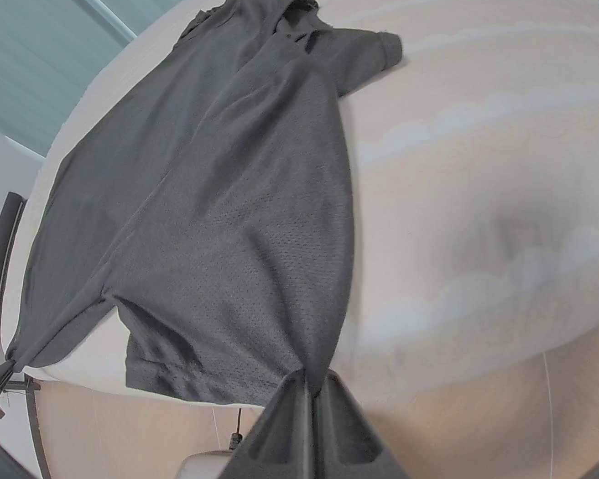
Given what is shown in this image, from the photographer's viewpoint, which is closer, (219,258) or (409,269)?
(409,269)

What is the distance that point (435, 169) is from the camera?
9.2 centimetres

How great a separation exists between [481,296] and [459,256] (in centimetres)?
1.8

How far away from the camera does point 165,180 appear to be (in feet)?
0.469

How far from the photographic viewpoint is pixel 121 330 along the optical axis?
0.456 feet

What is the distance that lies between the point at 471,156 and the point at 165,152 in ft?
0.680

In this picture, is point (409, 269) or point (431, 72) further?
point (431, 72)

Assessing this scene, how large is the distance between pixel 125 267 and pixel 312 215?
0.130 m

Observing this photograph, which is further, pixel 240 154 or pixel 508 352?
pixel 240 154

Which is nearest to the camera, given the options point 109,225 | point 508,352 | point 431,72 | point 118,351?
point 508,352

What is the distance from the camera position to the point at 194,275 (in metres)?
0.116

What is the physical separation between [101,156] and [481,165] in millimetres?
395

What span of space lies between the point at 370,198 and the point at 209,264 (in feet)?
0.271

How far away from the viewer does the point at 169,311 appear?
11.8 centimetres

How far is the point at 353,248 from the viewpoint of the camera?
9.4 cm

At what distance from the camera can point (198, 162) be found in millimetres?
129

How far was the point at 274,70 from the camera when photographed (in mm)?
131

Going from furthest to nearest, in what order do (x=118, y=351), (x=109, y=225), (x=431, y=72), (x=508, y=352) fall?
(x=109, y=225) → (x=118, y=351) → (x=431, y=72) → (x=508, y=352)

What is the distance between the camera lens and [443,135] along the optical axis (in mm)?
96

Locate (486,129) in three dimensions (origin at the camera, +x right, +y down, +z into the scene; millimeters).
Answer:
(88, -53, 88)

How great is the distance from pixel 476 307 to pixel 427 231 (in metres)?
0.036

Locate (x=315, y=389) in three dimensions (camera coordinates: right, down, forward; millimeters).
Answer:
(6, 55, 77)

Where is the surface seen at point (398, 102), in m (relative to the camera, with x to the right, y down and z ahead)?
(0.052, -0.074, 0.111)
